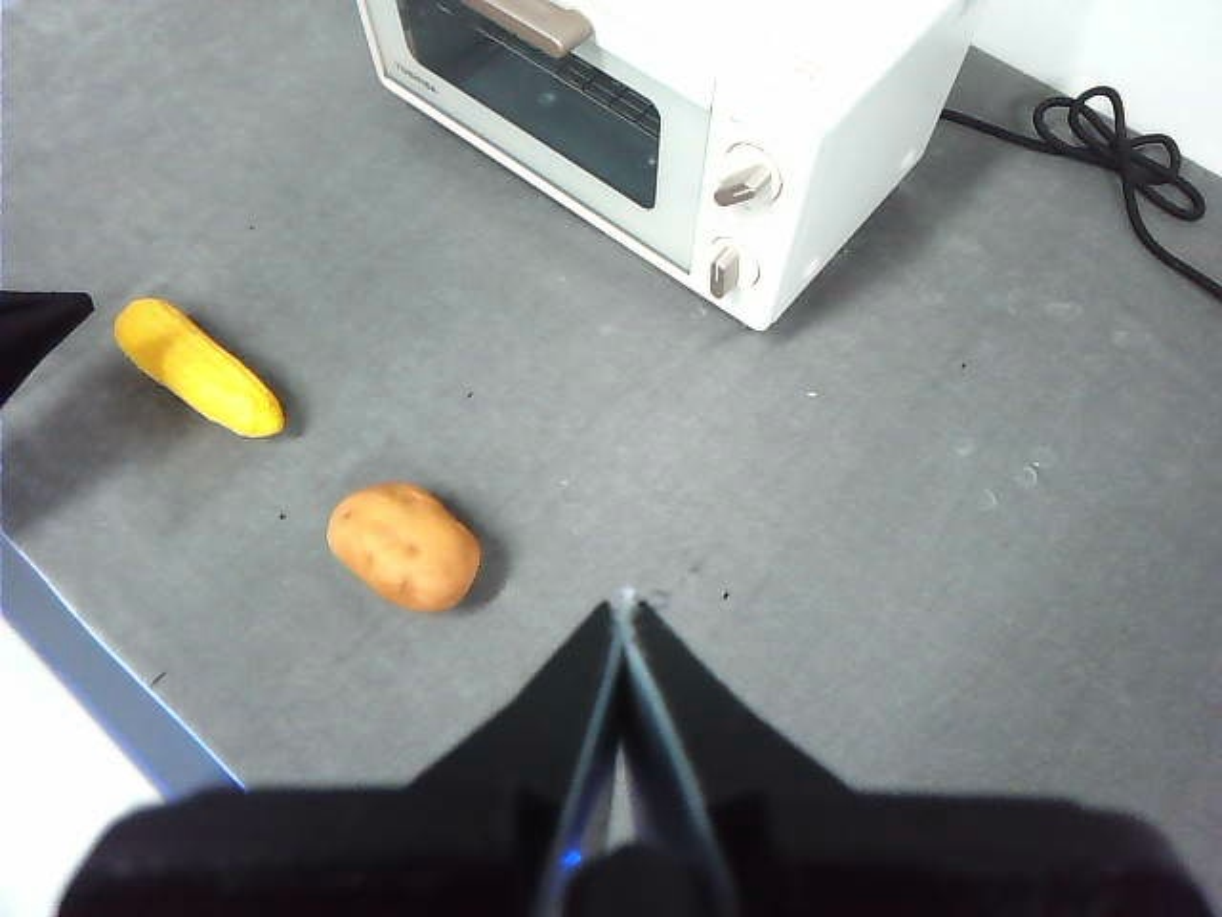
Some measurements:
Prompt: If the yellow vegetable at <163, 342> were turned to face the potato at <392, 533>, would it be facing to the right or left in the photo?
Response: right

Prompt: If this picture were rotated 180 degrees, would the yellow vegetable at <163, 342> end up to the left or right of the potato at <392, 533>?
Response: right

